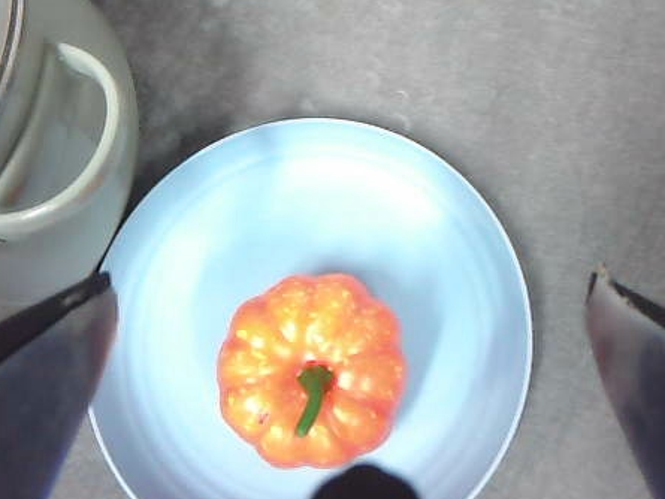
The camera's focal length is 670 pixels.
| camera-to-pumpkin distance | 26.4 cm |
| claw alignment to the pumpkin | left: 1.6 cm / down: 9.9 cm |
